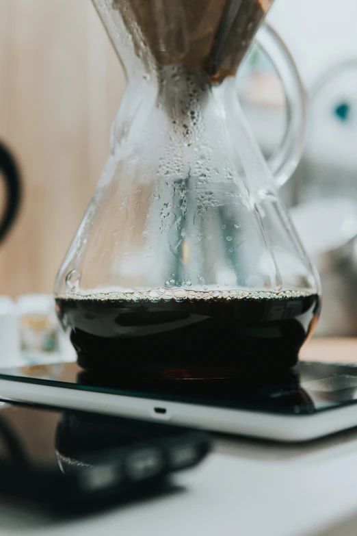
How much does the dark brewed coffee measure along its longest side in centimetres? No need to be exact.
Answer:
Roughly 12 centimetres at its longest.
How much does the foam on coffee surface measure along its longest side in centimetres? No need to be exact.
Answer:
Roughly 13 centimetres at its longest.
